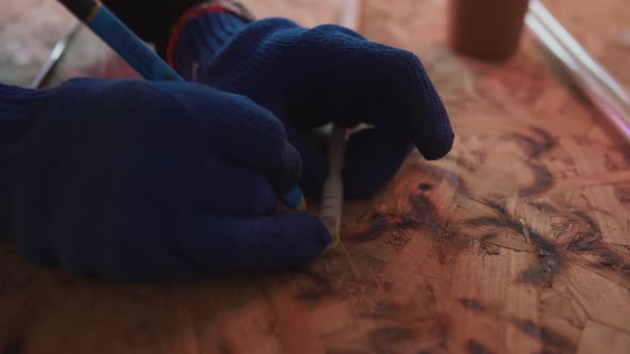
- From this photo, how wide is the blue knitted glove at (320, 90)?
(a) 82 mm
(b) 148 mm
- a
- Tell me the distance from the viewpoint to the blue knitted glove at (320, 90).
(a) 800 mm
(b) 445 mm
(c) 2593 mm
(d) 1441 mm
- b
